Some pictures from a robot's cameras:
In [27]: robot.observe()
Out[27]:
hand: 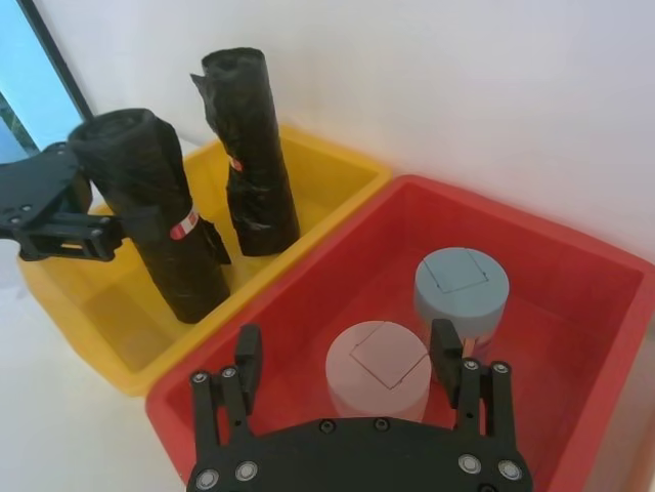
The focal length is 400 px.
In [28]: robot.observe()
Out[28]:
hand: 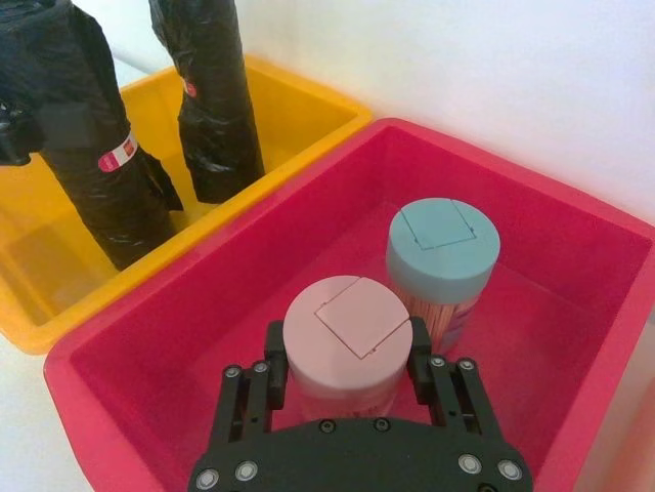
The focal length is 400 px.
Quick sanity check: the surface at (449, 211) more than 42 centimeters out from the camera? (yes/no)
no
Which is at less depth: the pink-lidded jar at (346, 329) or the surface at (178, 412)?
the pink-lidded jar at (346, 329)
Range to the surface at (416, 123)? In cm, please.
28.5 centimeters
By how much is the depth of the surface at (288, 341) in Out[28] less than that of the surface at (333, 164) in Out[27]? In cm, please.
21.5 centimeters
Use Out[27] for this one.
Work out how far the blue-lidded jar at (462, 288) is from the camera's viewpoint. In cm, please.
21.3 centimeters
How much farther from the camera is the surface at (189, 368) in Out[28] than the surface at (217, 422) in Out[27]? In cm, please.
9.4 centimeters
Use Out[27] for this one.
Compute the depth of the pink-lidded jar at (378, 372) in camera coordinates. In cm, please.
18.4 centimeters
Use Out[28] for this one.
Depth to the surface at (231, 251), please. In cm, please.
20.9 centimeters
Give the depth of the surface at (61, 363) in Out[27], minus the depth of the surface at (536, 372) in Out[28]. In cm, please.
8.9 centimeters
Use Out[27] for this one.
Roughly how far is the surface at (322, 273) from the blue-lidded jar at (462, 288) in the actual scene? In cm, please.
9.4 centimeters
